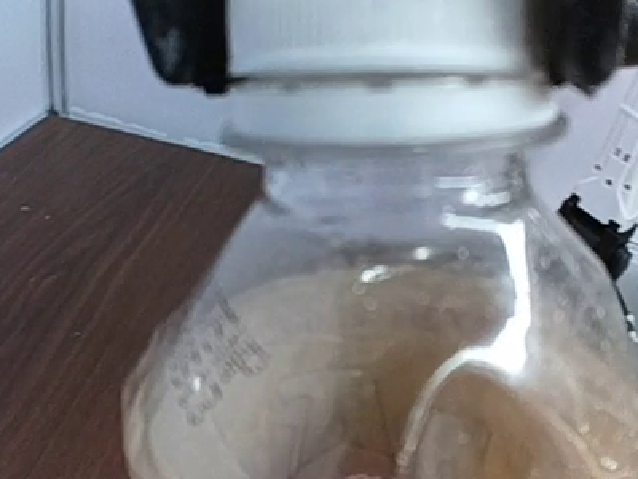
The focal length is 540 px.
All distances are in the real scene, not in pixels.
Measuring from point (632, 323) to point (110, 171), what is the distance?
0.681m

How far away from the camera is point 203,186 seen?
66.4cm

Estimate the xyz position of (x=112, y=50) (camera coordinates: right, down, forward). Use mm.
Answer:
(-312, -278, 731)

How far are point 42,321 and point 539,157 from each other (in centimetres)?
64.0

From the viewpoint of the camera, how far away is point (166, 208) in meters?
0.615

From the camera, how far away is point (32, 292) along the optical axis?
18.68 inches

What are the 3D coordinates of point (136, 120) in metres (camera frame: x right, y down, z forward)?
(-0.282, -0.180, 0.780)

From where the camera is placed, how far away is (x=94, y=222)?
1.879 ft

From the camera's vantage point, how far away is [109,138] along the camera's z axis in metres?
0.724

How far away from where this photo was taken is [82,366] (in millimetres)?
421

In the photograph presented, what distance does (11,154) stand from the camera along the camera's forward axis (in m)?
0.654

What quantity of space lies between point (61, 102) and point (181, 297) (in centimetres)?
48.7

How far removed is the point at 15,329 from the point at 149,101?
1.414 ft

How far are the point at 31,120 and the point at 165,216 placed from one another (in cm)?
33.7

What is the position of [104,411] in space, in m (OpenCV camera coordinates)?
(-0.173, 0.134, 0.392)

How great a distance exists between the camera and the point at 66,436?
1.201 ft

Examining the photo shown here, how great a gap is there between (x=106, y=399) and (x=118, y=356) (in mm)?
45

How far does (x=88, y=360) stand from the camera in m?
0.429

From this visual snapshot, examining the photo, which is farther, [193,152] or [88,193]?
[193,152]
